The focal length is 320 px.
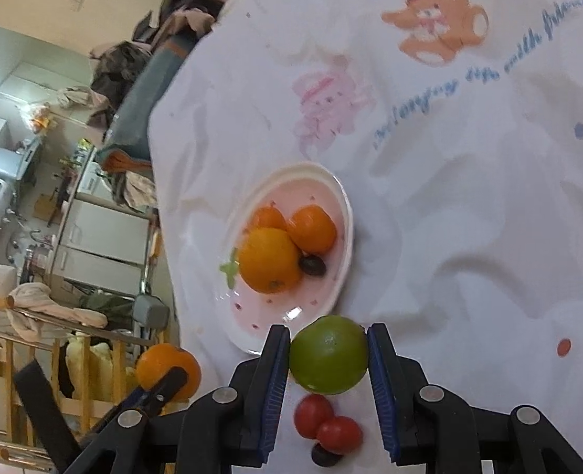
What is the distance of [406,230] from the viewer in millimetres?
230

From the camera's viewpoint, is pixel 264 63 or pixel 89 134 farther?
pixel 89 134

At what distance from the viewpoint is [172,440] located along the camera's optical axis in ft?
0.213

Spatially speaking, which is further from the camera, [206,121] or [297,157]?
[206,121]

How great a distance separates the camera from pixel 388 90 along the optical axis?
273 millimetres

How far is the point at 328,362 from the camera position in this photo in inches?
4.29

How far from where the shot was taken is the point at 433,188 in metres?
0.216

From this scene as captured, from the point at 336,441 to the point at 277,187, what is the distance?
0.263 metres

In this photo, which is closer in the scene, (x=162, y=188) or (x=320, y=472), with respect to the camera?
(x=320, y=472)

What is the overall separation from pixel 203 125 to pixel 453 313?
0.542 metres

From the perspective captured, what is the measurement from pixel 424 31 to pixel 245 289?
0.343 meters

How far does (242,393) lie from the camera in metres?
0.081

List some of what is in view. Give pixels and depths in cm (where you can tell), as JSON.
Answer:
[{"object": "dark grape", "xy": [326, 458], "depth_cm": 20.3}, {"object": "plate", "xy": [341, 239]}]

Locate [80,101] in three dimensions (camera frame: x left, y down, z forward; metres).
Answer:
(2.064, -1.310, 2.429)

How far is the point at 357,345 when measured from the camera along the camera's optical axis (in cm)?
11.1

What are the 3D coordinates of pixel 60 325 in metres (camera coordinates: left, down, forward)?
(1.087, 0.385, 1.175)

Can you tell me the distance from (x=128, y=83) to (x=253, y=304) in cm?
79.8

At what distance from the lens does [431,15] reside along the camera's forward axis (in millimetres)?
258
